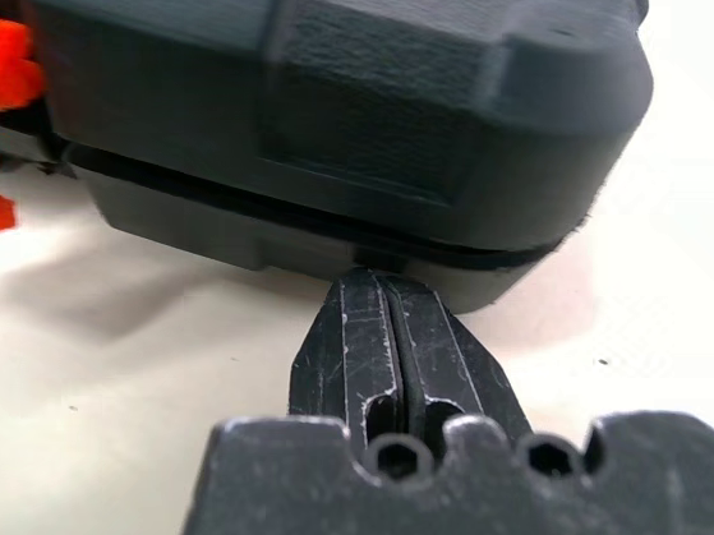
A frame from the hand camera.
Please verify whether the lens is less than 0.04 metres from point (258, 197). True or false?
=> false
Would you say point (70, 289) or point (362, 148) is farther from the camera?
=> point (70, 289)
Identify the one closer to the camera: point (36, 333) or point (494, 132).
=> point (494, 132)
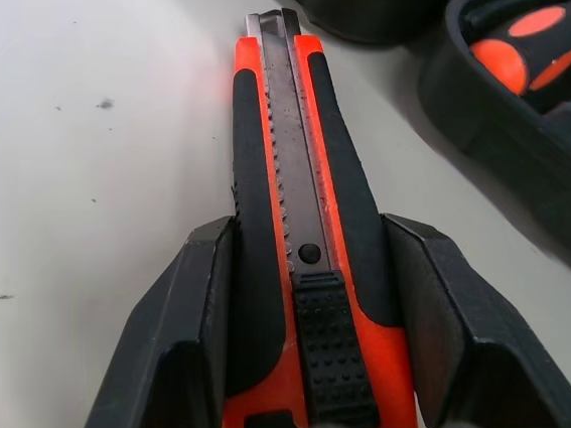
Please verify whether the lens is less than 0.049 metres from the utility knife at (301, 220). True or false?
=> false
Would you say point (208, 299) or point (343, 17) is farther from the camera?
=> point (343, 17)
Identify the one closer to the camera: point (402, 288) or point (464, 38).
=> point (402, 288)
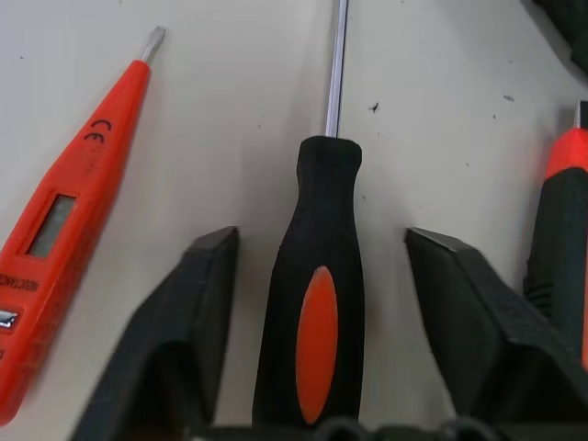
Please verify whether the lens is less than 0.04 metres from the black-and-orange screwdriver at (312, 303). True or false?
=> false
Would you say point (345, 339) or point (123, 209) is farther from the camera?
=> point (123, 209)
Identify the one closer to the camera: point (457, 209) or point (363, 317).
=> point (363, 317)
